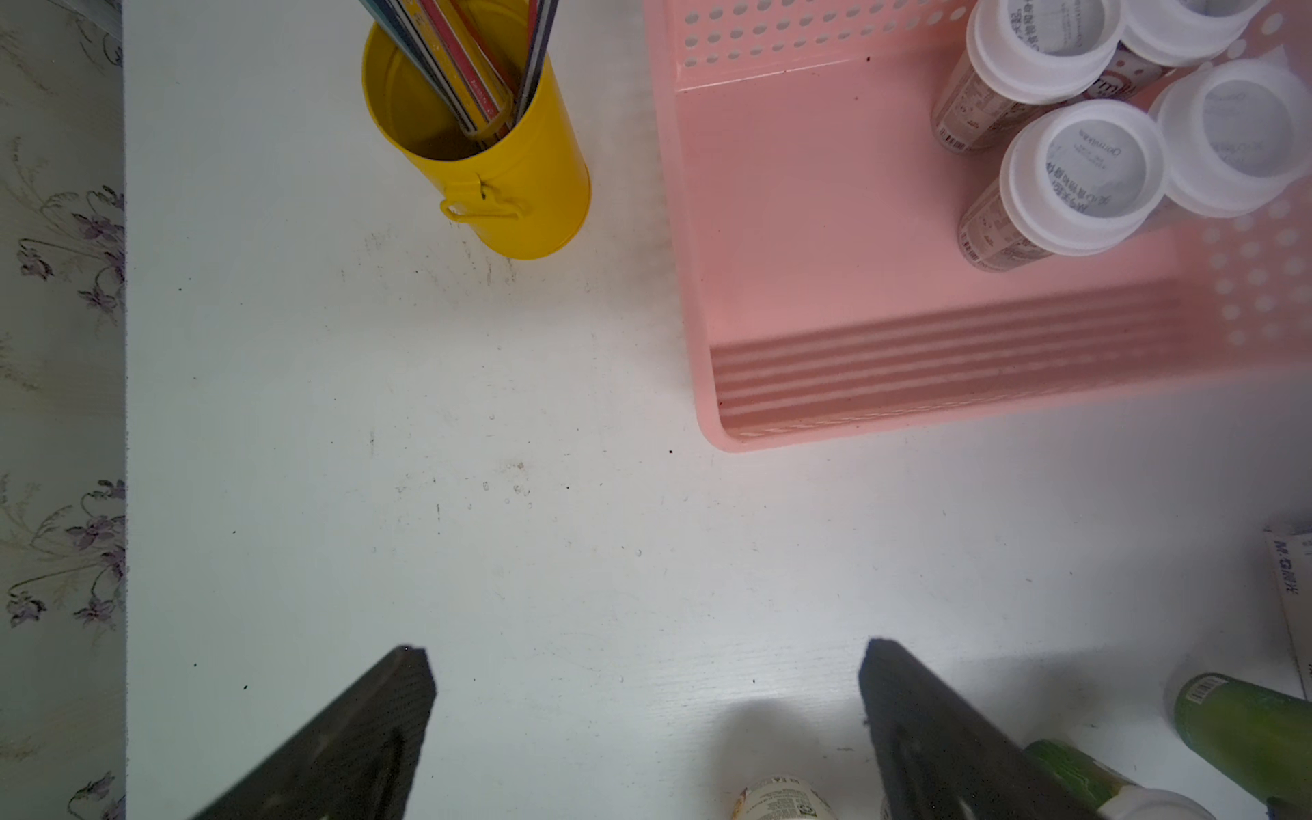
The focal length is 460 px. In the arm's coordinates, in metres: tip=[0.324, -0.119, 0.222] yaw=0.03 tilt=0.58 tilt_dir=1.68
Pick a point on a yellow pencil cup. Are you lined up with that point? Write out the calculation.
Yellow pencil cup: pixel (496, 164)
Going straight down, the gripper lands at: (666, 523)
Error right in the image ≈ -0.077 m
Error up in the image ≈ 0.172 m
Image right, in the arm's axes = (cos(yaw), sin(yaw)) = (cos(0.03), sin(0.03)) = (1.000, 0.030)
Image up, in the arm's axes = (-sin(yaw), cos(yaw)) = (-0.030, 1.000)
Move = error right · image right + error up · image up = -0.077 · (1.000, 0.030) + 0.172 · (-0.030, 1.000) = (-0.082, 0.170) m
New position = tip + move = (0.324, -0.119) + (-0.082, 0.170) = (0.242, 0.051) m
Distance to move = √((-0.082)² + 0.170²) = 0.189 m
Lined up (within 0.02 m)? 0.189 ≥ 0.02, so no
